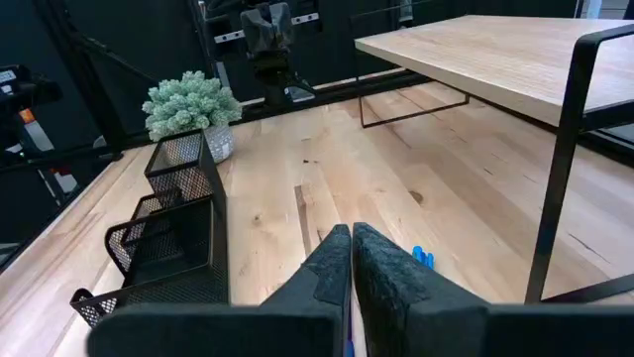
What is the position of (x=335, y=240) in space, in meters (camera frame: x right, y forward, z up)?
(0.005, 0.089, -0.017)

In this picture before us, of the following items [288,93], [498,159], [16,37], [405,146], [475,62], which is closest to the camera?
[475,62]

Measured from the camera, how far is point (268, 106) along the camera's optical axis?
74.1 cm

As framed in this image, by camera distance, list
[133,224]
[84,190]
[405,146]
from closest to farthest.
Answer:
[133,224], [405,146], [84,190]

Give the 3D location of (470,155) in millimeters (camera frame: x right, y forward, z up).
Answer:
(202, 424, 33)

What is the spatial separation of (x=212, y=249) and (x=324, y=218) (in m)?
0.13

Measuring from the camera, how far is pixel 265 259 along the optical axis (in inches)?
12.63

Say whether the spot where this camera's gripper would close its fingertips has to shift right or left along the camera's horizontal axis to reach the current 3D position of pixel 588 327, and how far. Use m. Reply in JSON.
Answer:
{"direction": "right", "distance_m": 0.019}

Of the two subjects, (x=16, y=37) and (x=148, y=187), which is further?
(x=16, y=37)

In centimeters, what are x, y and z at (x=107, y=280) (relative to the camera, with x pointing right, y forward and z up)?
(-22.7, 34.2, -10.8)

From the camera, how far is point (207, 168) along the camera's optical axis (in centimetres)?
35.3

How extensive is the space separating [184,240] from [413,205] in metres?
0.25

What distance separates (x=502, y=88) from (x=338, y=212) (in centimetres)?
20.9

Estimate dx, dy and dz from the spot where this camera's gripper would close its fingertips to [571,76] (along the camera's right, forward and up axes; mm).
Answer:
(109, 41, 67)

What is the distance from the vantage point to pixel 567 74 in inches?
8.12

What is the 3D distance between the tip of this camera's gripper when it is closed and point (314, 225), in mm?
246

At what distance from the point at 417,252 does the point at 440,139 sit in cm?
25.0

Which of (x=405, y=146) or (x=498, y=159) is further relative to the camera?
(x=405, y=146)

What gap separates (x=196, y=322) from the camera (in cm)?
3.4

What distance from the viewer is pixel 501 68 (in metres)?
0.25

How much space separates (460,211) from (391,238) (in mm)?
80

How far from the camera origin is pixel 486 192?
0.35 m

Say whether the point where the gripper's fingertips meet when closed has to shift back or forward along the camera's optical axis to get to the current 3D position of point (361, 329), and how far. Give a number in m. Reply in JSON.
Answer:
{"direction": "forward", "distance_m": 0.125}

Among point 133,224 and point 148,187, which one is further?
point 148,187

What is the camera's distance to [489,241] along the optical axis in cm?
28.8

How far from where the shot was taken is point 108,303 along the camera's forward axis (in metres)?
0.24

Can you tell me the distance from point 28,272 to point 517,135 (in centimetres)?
65.9
